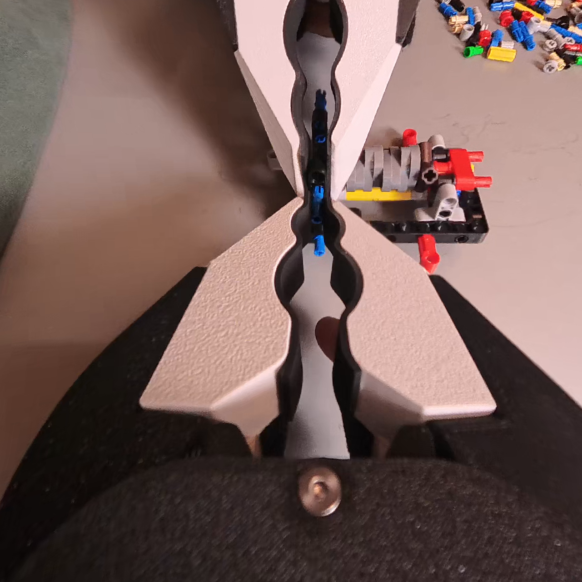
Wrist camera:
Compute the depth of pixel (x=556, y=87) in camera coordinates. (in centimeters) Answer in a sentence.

It's roughly 20.2 centimeters from the lens.

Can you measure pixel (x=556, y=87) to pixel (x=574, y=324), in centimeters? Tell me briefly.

Looks like 15.4 centimeters.

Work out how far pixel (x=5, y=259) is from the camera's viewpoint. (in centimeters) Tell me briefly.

Looks like 18.7 centimeters.

